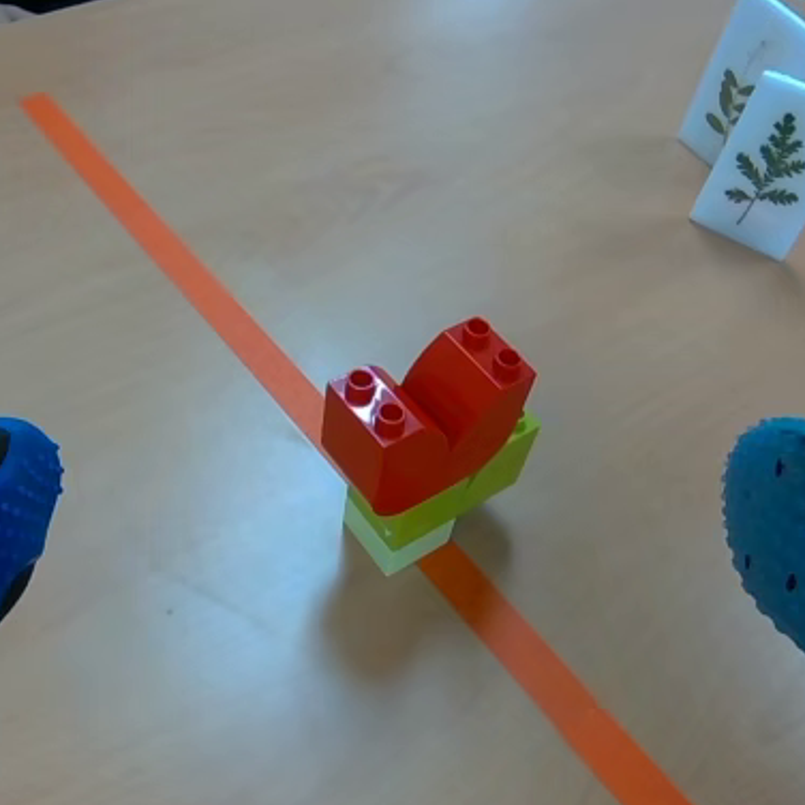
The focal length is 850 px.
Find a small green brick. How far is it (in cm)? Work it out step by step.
Pixel: (502, 469)
Endpoints: (467, 511), (540, 421)
Size in pixels = sqrt((540 - 467)^2 + (511 - 421)^2) = 116 px
Actual size: about 4.5 cm
Depth = focal length * actual size / size in pixels = 850 * 4.5 / 116 = 33.0 cm
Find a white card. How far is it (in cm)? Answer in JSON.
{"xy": [793, 142], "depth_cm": 42.9}
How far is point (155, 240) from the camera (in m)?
0.432
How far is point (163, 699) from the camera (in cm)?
29.3
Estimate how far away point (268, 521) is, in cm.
33.8
